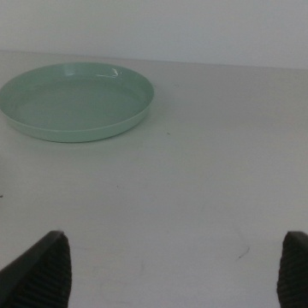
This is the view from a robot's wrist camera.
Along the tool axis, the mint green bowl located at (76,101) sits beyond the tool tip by 38 centimeters.
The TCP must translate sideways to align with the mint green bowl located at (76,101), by 11 centimeters to the left.
